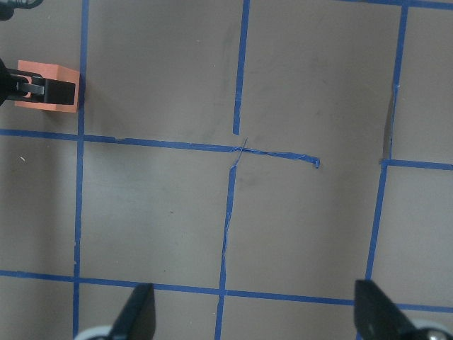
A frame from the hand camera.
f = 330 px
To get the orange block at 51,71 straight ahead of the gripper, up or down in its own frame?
Move the gripper up.
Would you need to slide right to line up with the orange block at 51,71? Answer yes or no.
no
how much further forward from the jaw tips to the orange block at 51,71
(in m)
Close to 0.304 metres.
